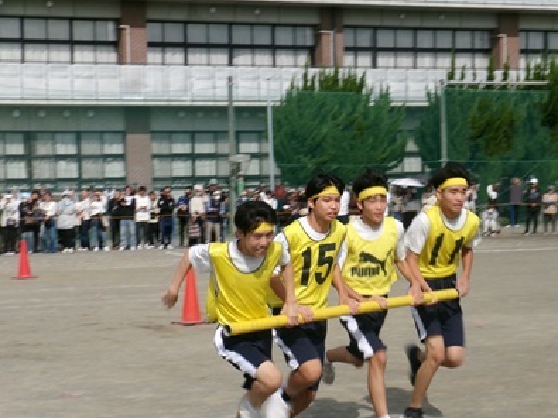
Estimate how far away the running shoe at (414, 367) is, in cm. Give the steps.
Edge pixels: (408, 344), (414, 385)
Real span across the line of sight ~ 26.5 cm
Span in pixels = sqrt((414 - 408)**2 + (385 - 344)**2) = 41 px
Focal length ~ 1530 px
Distance = focal length * real span / span in pixels = 1530 * 26.5 / 41 = 988.9 cm
